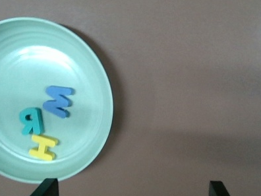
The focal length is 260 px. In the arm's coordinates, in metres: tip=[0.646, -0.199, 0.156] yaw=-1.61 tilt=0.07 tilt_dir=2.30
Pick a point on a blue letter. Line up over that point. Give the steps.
Blue letter: pixel (59, 100)
Where the gripper would land: (148, 128)
Gap right in the image: about -0.109 m
Gap up in the image: about 0.039 m
Image right, in the arm's axes = (cos(yaw), sin(yaw)) = (cos(-1.61), sin(-1.61)) = (-0.039, -0.999)
Image up, in the arm's axes = (-sin(yaw), cos(yaw)) = (0.999, -0.039)
Move = gap right * image right + gap up * image up = -0.109 * (-0.039, -0.999) + 0.039 * (0.999, -0.039) = (0.043, 0.107) m
Goal = tip + move = (0.646, -0.199) + (0.043, 0.107) = (0.689, -0.092) m
Length of the move = sqrt(0.043^2 + 0.107^2) = 0.115 m
Lined up before the move (within 0.02 m)? 0.115 >= 0.02, so no
